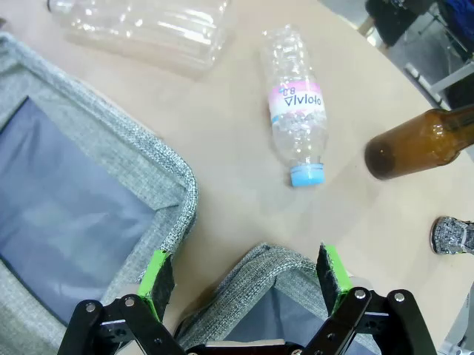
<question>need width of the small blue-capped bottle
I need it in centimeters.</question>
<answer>5.2 centimetres</answer>
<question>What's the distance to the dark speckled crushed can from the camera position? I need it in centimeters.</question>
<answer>26.4 centimetres</answer>
